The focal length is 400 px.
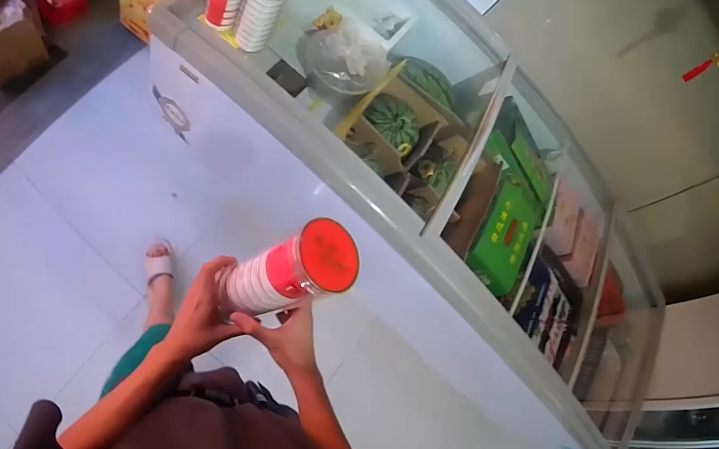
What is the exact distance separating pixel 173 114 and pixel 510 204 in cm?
107.9

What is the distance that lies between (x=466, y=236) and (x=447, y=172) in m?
0.214

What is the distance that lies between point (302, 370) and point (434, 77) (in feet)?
3.773

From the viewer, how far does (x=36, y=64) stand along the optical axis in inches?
45.57

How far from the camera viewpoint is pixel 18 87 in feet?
3.709

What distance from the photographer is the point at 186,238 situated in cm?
138.7

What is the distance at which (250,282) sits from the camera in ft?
1.594

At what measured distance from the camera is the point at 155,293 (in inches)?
50.80

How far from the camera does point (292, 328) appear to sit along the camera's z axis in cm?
50.7

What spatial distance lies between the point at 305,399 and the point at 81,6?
6.361 ft

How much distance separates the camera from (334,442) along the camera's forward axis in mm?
461

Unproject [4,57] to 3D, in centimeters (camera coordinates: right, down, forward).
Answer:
(-133.4, -65.7, 98.2)

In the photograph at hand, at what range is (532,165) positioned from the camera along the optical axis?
4.397 ft

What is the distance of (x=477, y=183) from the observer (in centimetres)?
137.3

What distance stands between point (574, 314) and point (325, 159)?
1.332m

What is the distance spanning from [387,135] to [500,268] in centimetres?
52.2

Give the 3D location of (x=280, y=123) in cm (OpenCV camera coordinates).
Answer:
(-17.1, -22.5, 85.4)

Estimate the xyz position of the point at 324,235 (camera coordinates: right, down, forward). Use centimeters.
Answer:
(-3.8, 1.2, 43.6)
